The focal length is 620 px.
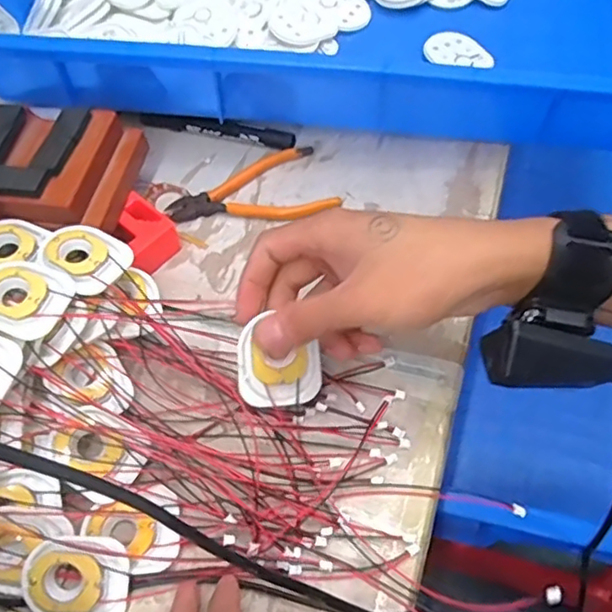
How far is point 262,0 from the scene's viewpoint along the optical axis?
0.549 m

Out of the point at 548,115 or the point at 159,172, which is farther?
the point at 159,172

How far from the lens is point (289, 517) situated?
35.3cm

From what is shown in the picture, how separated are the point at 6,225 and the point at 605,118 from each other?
428mm

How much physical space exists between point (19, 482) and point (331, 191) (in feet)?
0.994

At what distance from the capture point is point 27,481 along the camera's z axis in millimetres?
355

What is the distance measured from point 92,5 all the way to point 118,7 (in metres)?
0.022

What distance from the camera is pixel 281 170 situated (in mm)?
499

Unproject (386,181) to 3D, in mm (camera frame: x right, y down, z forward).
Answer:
(63, -98, 490)

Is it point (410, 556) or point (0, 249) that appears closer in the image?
point (410, 556)

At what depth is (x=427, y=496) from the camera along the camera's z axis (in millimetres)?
358

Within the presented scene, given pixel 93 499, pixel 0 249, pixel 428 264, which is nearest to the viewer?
pixel 428 264

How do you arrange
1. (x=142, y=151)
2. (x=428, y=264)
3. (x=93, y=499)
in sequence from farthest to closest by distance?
1. (x=142, y=151)
2. (x=93, y=499)
3. (x=428, y=264)

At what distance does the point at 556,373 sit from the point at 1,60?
0.454 metres

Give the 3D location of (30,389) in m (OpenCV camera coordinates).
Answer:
(-0.174, 0.053, 0.382)

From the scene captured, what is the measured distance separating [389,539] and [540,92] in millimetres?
312

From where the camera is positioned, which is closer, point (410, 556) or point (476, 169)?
point (410, 556)

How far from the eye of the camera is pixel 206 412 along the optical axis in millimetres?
402

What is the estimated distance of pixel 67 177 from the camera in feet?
1.387

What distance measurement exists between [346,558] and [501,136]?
335 mm

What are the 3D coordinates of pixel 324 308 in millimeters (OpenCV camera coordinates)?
(9, 1, 326)

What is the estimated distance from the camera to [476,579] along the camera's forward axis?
1.657 ft

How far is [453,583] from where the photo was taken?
19.80 inches
